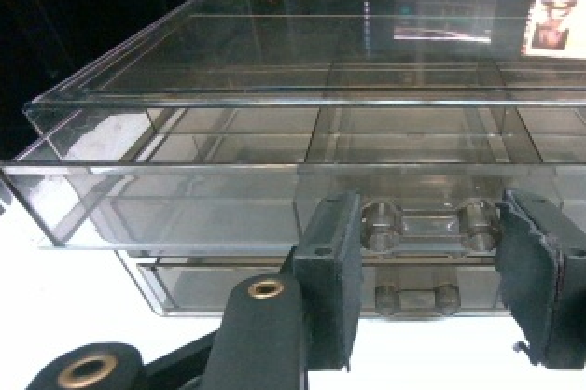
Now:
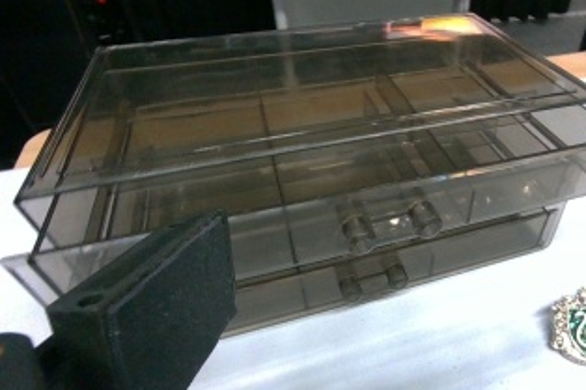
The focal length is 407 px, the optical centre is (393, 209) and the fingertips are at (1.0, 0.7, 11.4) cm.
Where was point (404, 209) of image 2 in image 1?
[454, 206]
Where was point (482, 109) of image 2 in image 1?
out of view
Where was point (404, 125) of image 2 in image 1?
[484, 98]
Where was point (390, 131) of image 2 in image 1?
[466, 101]
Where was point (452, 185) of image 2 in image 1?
[527, 185]
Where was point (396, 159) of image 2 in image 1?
[475, 153]
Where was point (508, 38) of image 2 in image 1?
out of view
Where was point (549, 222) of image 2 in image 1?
out of view
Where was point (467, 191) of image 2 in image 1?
[551, 201]
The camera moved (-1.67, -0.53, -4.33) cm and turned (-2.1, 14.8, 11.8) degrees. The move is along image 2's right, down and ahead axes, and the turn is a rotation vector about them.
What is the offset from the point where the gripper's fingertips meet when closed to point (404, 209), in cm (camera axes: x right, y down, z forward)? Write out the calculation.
In image 1: (454, 206)
Lens distortion: small
Without the rotation = (454, 206) rotated by (2.1, -14.8, -11.8) degrees = (346, 190)
Shift in x = 346 - 404 = -58 px
Pixels from centre = 346 - 393 = -47 px
Depth = (focal length * move right - pixels from centre * move ahead) / shift = (407 * (-1.67) - (-47) * (-4.33)) / (-58) = (-679.69 - 203.51) / (-58) = -883.2 / (-58) = 15.2 cm
Right of the camera = (x - centre x) * depth / focal length = (404 - 393) * 15.2 / 407 = 0.4 cm
Down from the camera = (y - centre y) * depth / focal length = (209 - 209) * 15.2 / 407 = 0.0 cm
From the fingertips = (right, down, depth) - fingertips = (0.4, 0.0, 15.2) - (1.0, 0.7, 11.4) = (-0.6, -0.7, 3.8) cm
Between the fingers? no
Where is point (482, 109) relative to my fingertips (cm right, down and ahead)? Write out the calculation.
In image 1: out of view, so can't triangulate
Depth ~ 17.6 cm
Right of the camera = (x - centre x) * depth / focal length = (482 - 393) * 17.6 / 407 = 3.8 cm
Down from the camera = (y - centre y) * depth / focal length = (109 - 209) * 17.6 / 407 = -4.3 cm
From the fingertips = (right, down, depth) - fingertips = (3.8, -4.3, 17.6) - (1.0, 0.7, 11.4) = (2.8, -5.0, 6.2) cm
Between the fingers? no
